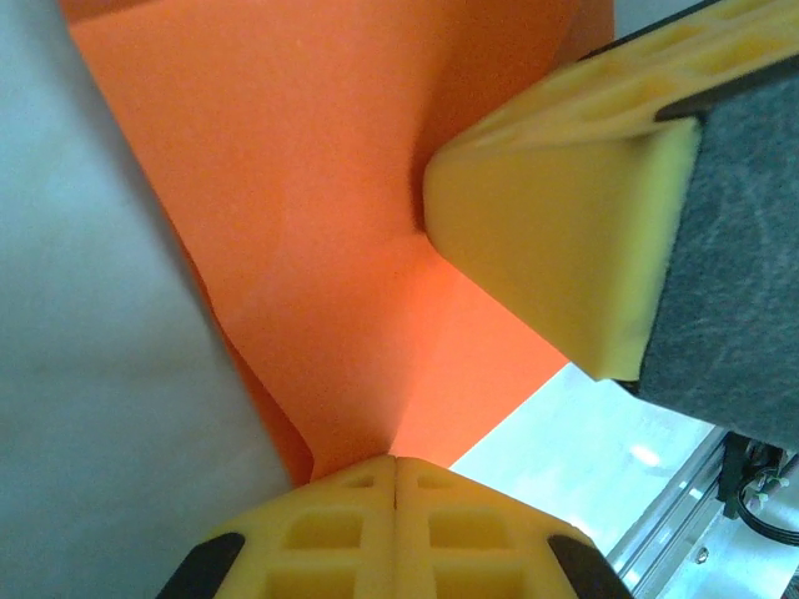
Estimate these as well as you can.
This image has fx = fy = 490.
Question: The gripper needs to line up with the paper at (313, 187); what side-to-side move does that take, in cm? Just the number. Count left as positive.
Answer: +1.2

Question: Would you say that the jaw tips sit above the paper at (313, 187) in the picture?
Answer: no

